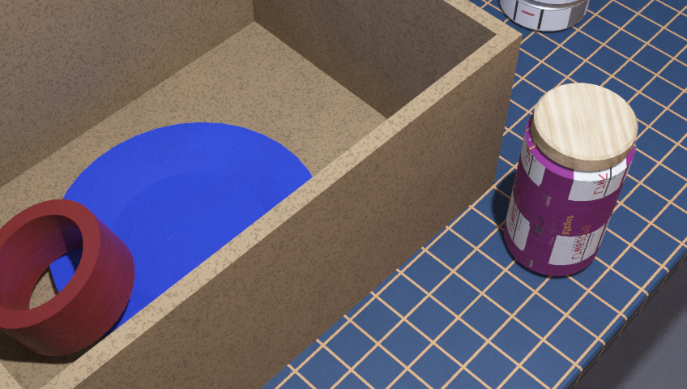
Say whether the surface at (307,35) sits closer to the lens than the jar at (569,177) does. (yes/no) no
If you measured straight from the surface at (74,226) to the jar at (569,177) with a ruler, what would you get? about 35.3 centimetres
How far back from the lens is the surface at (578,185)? about 61.2 centimetres
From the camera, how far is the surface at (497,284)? about 70.8 centimetres
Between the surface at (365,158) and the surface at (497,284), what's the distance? about 19.8 centimetres
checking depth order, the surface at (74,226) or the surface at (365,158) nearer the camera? the surface at (365,158)
